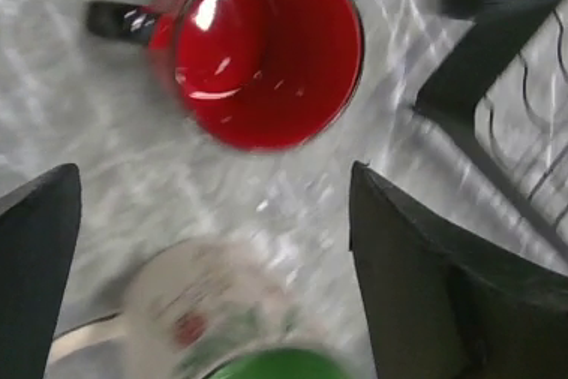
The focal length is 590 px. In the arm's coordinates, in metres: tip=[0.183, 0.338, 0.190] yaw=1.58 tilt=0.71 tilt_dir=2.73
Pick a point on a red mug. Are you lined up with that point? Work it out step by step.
Red mug: at (252, 35)
Spot straight below the gripper: (113, 66)
Gap right in the image ≈ 0.074 m
Gap up in the image ≈ 0.015 m
Image right, in the arm's axes = (cos(yaw), sin(yaw)) = (cos(1.58), sin(1.58)) = (-0.009, 1.000)
Image up, in the arm's axes = (-sin(yaw), cos(yaw)) = (-1.000, -0.009)
Move = gap right * image right + gap up * image up = 0.074 * (-0.009, 1.000) + 0.015 * (-1.000, -0.009) = (-0.016, 0.074) m
Goal = tip + move = (0.183, 0.338) + (-0.016, 0.074) = (0.167, 0.412) m
Distance to move = sqrt((-0.016)^2 + 0.074^2) = 0.076 m
Lined up (within 0.02 m)? 0.076 >= 0.02, so no
